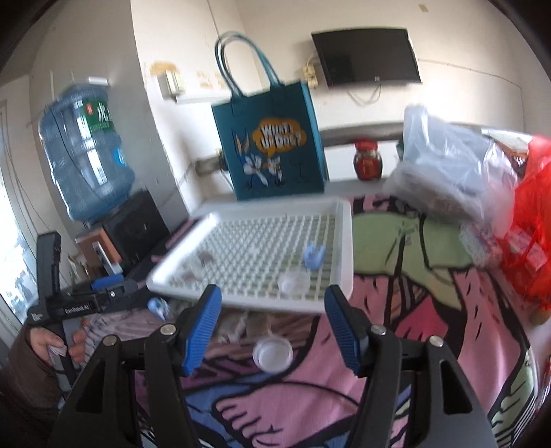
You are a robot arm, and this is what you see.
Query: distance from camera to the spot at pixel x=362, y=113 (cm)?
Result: 128.5 cm
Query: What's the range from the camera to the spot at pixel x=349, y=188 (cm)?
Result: 50.9 cm
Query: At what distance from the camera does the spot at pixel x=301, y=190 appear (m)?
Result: 0.540 m
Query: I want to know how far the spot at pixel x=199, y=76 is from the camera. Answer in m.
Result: 0.666 m
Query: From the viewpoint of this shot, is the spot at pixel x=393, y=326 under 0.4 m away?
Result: yes
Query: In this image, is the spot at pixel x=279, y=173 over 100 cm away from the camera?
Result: no
